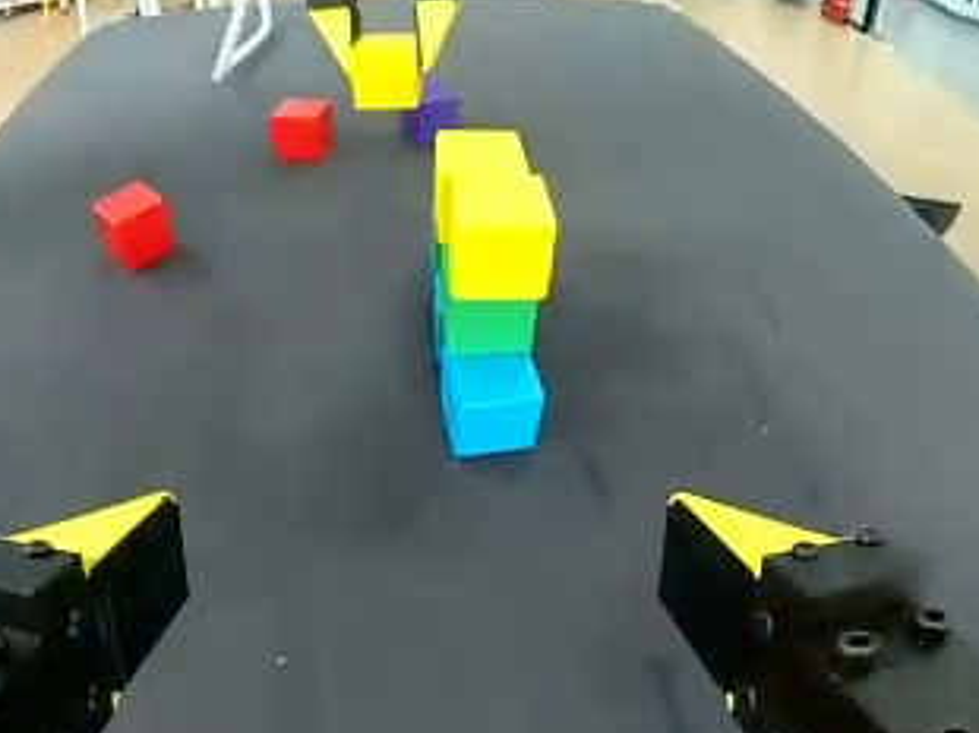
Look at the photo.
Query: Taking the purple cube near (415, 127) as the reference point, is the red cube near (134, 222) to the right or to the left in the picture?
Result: Left.
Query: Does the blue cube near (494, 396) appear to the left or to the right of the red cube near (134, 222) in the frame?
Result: Right.
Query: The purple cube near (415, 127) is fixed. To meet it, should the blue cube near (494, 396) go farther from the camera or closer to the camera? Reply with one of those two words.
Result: Farther.
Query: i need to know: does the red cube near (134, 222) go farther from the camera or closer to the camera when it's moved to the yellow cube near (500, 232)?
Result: Closer.
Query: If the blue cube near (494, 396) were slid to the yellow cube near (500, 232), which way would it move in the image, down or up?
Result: Up.
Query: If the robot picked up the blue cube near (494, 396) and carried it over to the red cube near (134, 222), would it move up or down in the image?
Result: Up.
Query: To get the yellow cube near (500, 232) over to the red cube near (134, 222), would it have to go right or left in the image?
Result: Left.
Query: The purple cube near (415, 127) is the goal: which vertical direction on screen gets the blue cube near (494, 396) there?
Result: Up.
